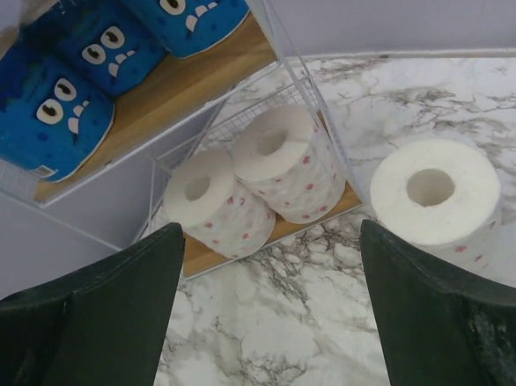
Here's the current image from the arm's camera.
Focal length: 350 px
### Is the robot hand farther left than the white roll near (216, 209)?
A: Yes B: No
B

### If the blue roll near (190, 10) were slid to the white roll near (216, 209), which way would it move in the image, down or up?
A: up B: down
B

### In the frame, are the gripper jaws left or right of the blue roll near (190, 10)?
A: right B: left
A

